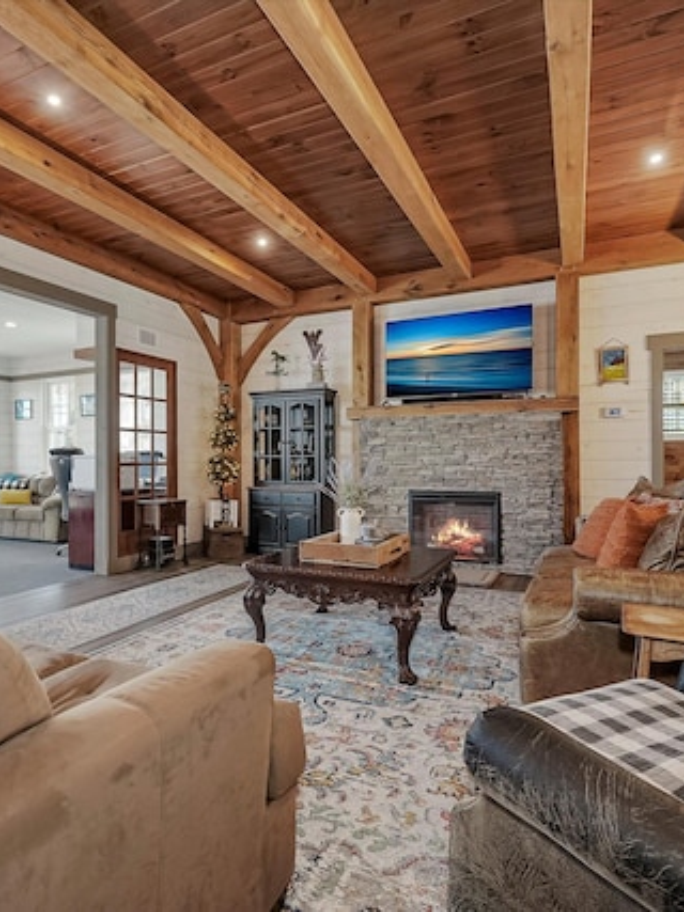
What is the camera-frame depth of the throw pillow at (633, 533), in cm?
253.1
